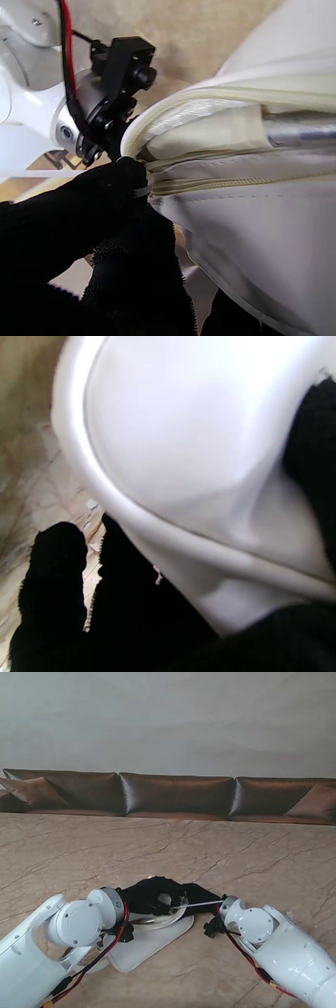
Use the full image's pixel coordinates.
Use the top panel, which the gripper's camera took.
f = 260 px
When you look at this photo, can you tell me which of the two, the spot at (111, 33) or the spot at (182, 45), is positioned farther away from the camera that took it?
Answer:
the spot at (111, 33)
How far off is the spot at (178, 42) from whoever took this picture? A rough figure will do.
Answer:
25 centimetres
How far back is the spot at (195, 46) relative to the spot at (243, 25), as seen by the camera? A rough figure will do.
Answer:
5 centimetres
